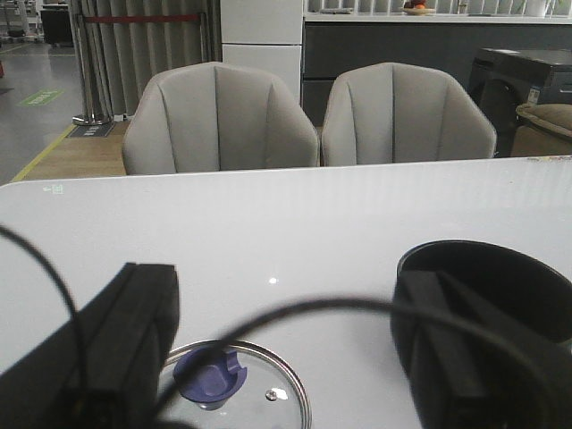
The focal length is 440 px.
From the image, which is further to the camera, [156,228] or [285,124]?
[285,124]

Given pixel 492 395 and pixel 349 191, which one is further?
pixel 349 191

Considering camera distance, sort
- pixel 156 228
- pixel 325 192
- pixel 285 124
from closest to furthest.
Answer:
pixel 156 228, pixel 325 192, pixel 285 124

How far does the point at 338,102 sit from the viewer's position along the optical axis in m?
1.159

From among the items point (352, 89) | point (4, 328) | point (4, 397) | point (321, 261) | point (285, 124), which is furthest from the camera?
point (352, 89)

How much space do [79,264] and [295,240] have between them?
0.303 metres

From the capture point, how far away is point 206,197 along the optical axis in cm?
79.4

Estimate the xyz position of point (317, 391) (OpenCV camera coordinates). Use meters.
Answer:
(0.030, 0.186, 0.423)

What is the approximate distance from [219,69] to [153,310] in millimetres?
1117

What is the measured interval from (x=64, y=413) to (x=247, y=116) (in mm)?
1091

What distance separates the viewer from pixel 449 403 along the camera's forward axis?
7.9 cm

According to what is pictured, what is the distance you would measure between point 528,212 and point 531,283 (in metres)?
0.354

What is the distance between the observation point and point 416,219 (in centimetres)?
74.1

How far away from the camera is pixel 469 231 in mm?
709

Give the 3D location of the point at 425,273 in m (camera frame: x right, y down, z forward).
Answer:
(0.034, 0.019, 0.108)

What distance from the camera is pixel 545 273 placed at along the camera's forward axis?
0.453 m

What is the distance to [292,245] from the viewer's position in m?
0.657

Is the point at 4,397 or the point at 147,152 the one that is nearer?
the point at 4,397

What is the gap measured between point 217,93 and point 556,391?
1.129 meters

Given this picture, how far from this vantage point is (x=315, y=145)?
1094 mm

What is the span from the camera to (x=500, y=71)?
2.066 m

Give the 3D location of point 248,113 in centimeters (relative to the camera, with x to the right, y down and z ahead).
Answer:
(-9.9, -21.4, 113.5)

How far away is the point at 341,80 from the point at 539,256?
0.711 m
